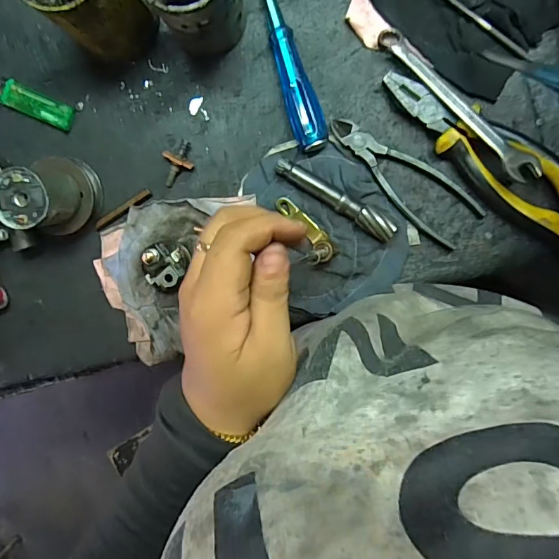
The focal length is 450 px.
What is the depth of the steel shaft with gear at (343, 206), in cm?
38.9
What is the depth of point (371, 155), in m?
0.38
